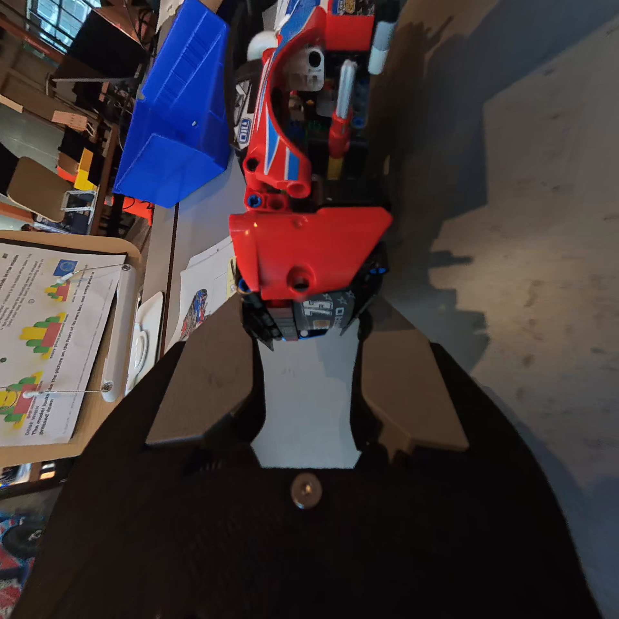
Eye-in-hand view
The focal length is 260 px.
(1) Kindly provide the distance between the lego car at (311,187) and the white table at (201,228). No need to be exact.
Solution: Estimated: 0.41m.
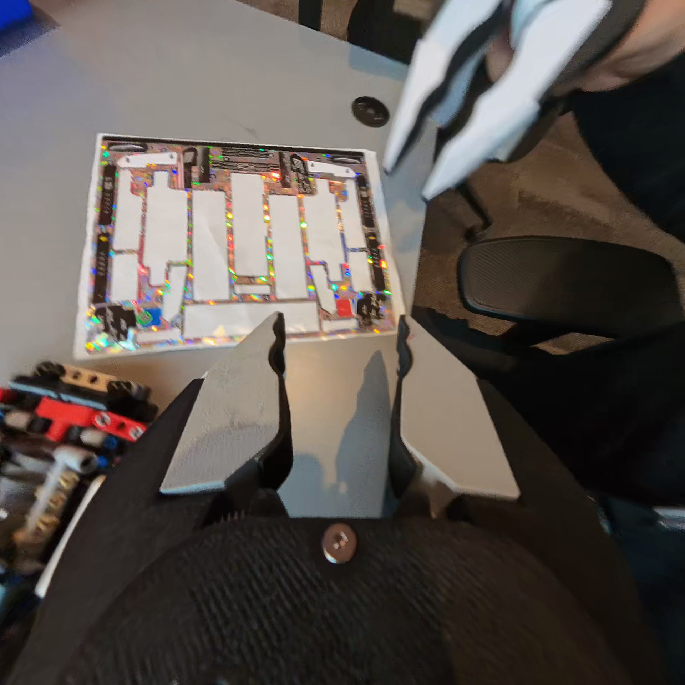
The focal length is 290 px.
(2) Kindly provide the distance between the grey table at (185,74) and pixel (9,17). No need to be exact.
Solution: Estimated: 0.12m.
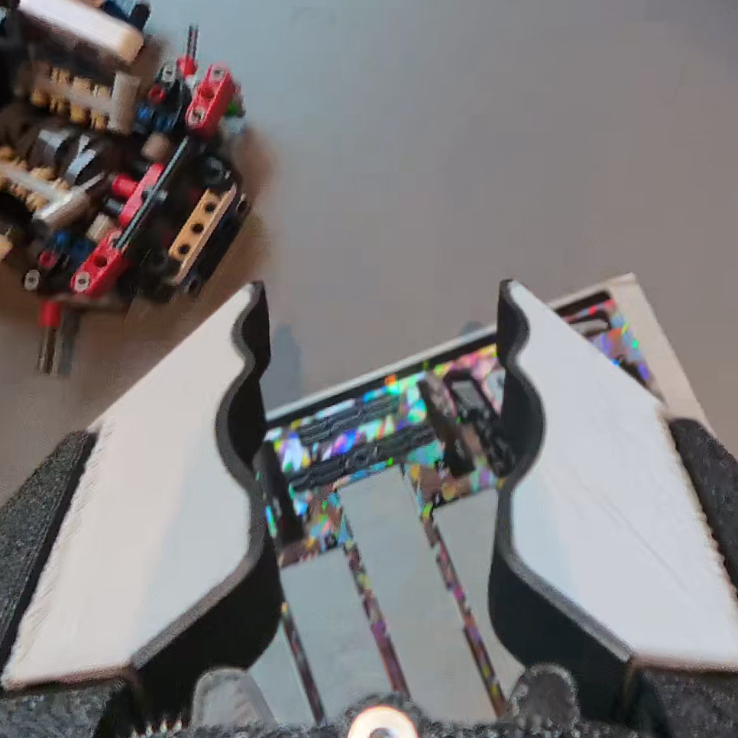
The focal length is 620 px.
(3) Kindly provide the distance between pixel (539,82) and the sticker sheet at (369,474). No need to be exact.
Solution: Estimated: 0.15m.
